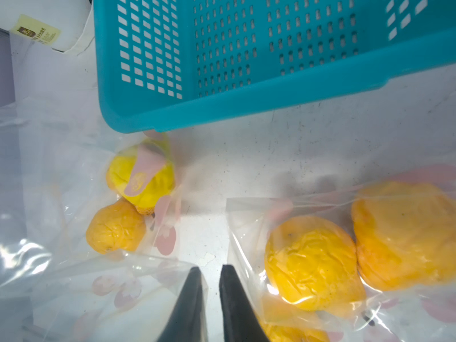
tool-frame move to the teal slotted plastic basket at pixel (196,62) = 2.2 cm to the left; 9.0 cm up; 22.0 cm forward
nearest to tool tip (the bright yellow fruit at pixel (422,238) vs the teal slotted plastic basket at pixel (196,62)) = bright yellow fruit
